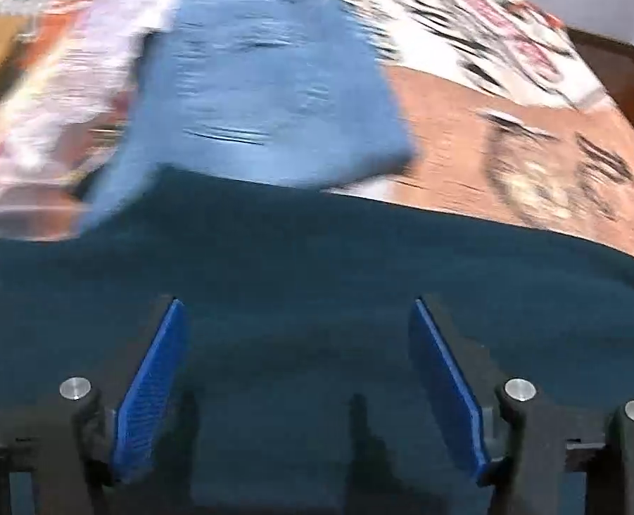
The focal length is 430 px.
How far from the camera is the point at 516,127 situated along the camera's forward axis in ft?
1.192

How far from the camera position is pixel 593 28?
1618mm

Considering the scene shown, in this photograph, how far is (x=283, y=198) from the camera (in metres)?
0.236

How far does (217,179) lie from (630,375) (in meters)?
0.281

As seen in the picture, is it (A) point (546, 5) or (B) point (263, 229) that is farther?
(A) point (546, 5)

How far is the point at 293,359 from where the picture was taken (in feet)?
0.672

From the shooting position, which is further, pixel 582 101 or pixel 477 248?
pixel 582 101

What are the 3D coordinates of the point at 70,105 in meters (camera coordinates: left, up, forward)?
(0.252, 0.148, 0.367)

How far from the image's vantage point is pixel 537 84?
44.3 cm

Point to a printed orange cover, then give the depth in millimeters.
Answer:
(542, 135), 386 millimeters

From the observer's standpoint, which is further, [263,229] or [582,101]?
[582,101]

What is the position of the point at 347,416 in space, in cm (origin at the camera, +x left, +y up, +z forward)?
(-1.4, -7.5, 19.3)

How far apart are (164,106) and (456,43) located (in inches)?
14.11

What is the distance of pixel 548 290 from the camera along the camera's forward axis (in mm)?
234

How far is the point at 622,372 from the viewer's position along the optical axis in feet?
0.686

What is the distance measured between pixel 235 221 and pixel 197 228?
2.1cm

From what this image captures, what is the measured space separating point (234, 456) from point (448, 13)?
55.5cm

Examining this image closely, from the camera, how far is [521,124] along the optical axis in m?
0.374
